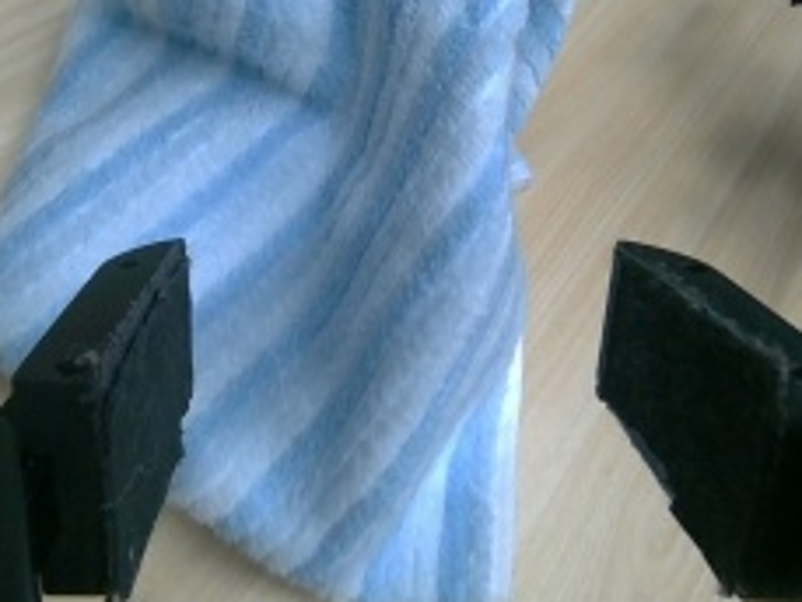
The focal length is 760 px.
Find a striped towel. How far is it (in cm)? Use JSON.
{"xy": [344, 180], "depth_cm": 17.0}
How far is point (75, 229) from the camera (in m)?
0.166
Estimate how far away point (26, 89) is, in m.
0.202
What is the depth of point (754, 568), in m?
0.074
